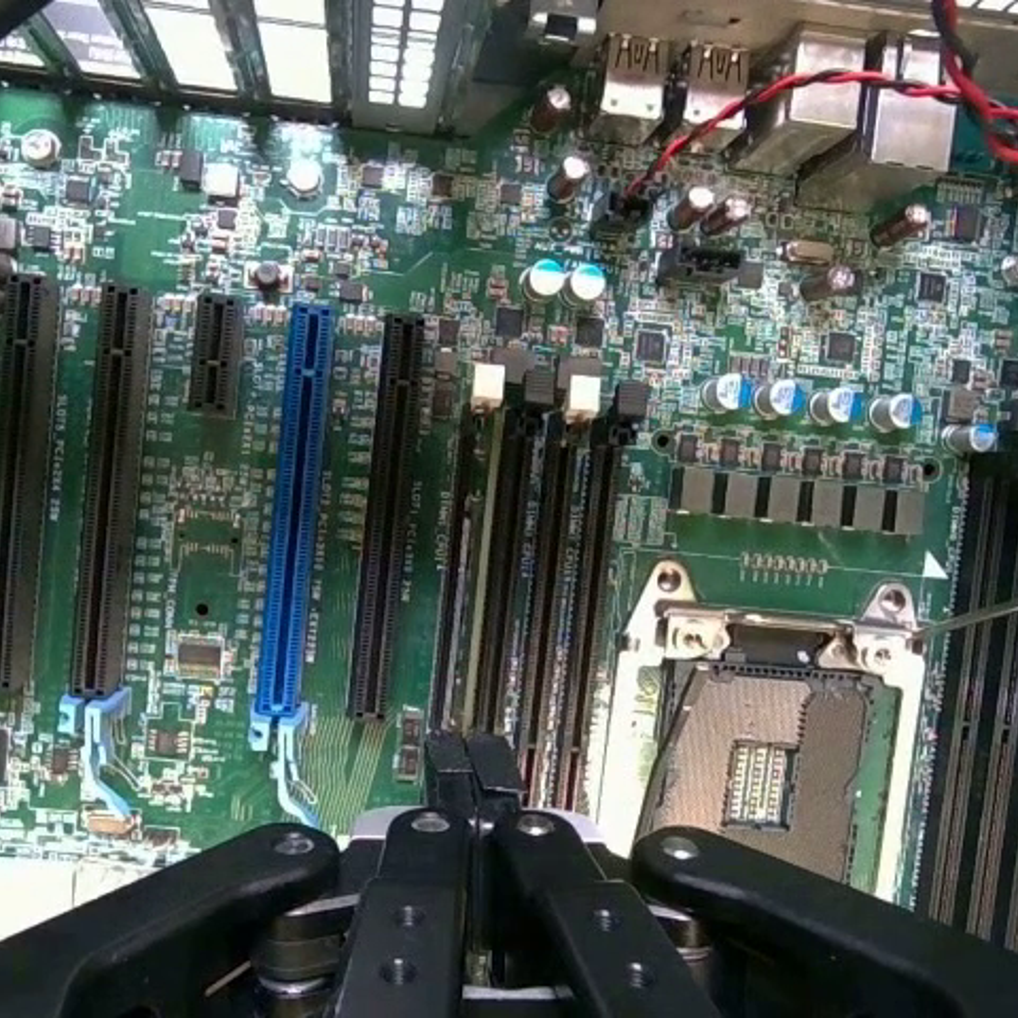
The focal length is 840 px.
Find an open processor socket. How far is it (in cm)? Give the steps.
Location: (775, 766)
Edge pixels: (603, 702), (914, 743)
Span in pixels = √((914 − 603)² + (743 − 702)²) = 314 px
Actual span ≈ 7.9 cm
Depth = focal length × actual span ÷ span in pixels = 840 × 7.9 ÷ 314 = 21.1 cm
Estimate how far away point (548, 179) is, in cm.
19.1
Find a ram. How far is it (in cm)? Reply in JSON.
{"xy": [471, 597], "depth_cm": 19.4}
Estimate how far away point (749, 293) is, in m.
0.195
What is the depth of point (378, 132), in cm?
18.9
